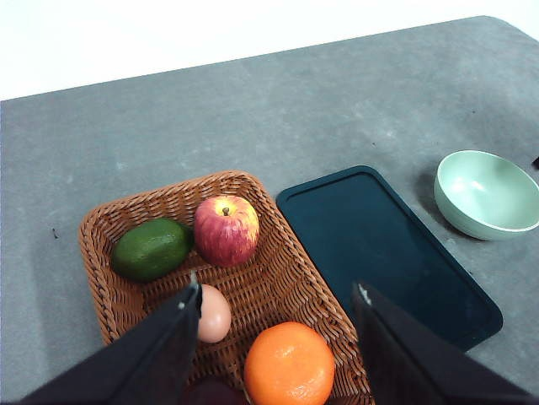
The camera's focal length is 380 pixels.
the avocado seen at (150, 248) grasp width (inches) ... 2.3
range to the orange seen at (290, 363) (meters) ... 0.316
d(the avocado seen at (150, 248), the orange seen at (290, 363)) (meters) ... 0.176
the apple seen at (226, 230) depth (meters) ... 0.385
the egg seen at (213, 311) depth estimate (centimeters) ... 36.0
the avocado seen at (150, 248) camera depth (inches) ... 15.1
